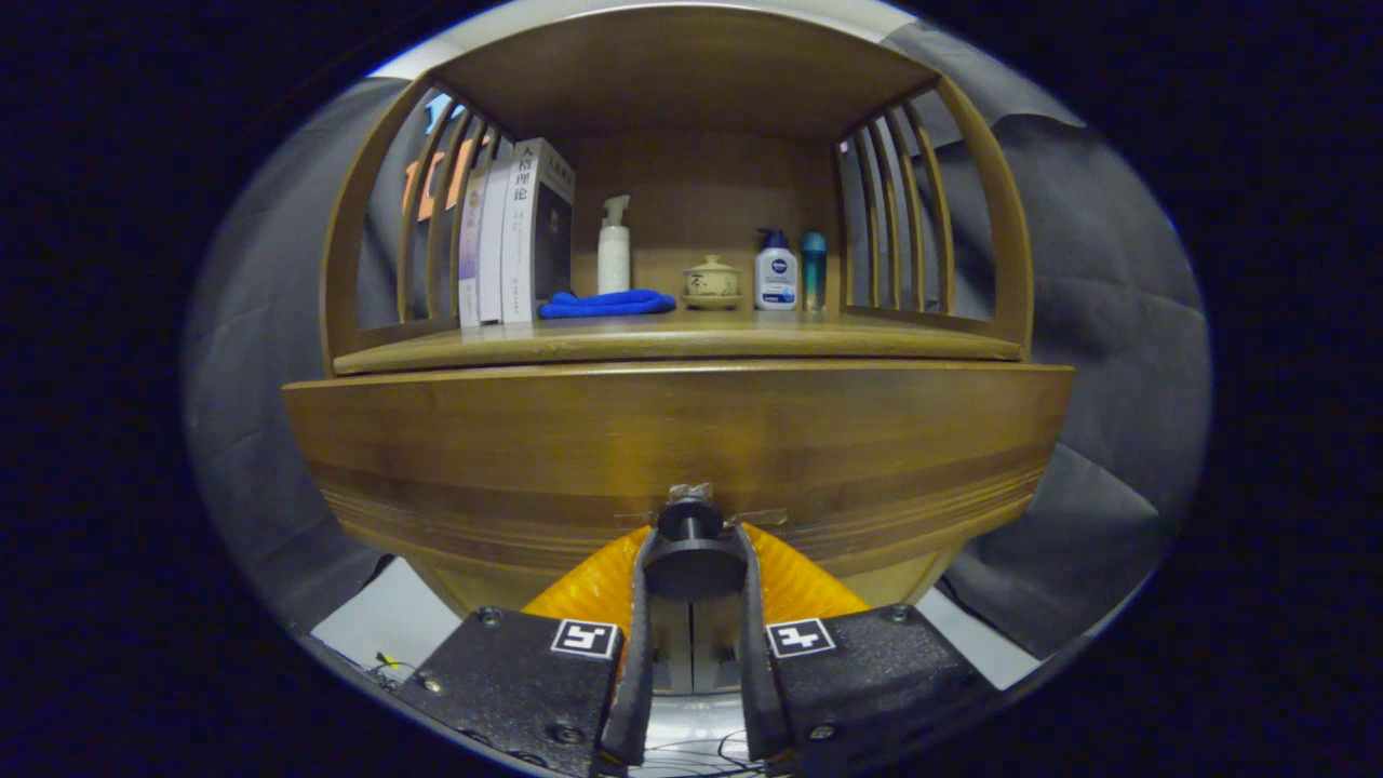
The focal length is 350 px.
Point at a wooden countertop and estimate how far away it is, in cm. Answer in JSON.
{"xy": [670, 340], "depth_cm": 13.2}
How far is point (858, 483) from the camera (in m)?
0.15
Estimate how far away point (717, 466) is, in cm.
14.3
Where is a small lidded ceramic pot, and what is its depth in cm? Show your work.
Position in the image: (712, 281)
Edges: (684, 282), (740, 282)
Size in pixels = 740 - 684 = 56 px
True size: about 7.1 cm
Distance from the camera = focal length * true size / size in pixels = 350 * 7.1 / 56 = 44.4 cm
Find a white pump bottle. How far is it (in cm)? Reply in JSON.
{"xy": [775, 272], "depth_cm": 44.2}
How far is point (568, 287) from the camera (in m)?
0.45
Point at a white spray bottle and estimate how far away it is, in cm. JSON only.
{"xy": [614, 247], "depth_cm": 40.8}
